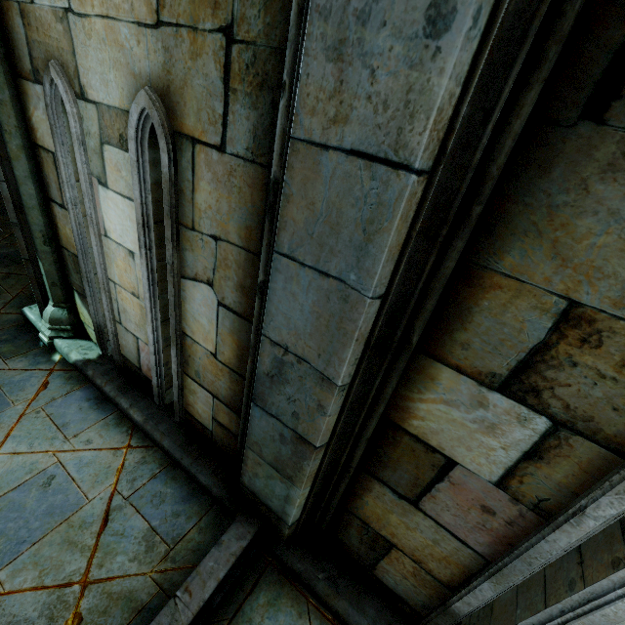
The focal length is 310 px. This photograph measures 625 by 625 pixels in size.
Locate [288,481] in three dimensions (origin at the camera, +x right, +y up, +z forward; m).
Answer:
(-0.15, -1.04, 1.92)

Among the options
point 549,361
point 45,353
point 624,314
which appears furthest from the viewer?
point 45,353

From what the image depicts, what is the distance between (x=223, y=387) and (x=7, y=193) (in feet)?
8.90

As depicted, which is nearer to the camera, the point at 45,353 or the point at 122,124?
the point at 122,124

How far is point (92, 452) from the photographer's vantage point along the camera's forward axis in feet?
8.72

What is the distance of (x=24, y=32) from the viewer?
2072 mm

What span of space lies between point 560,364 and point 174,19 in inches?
83.5

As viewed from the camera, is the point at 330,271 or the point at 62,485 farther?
the point at 62,485

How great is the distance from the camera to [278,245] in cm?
129

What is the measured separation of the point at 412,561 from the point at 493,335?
1564 mm

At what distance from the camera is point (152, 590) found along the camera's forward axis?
2031mm

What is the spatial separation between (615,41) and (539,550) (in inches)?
69.1

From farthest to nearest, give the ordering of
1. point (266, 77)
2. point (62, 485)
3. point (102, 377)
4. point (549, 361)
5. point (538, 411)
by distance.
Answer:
point (102, 377) > point (62, 485) > point (266, 77) > point (538, 411) > point (549, 361)

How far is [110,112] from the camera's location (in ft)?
6.19

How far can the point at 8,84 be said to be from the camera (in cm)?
233

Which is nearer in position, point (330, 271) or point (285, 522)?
point (330, 271)

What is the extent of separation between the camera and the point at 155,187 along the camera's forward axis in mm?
1967

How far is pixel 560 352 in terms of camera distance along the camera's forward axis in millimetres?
1049

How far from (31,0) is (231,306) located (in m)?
2.23

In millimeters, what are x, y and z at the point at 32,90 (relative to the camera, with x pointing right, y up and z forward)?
(-2041, 1620, 2279)

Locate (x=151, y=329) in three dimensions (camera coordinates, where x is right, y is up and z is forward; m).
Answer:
(-1.30, -0.14, 2.52)

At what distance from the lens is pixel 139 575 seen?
2.08 metres

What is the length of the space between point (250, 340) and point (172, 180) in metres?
1.02
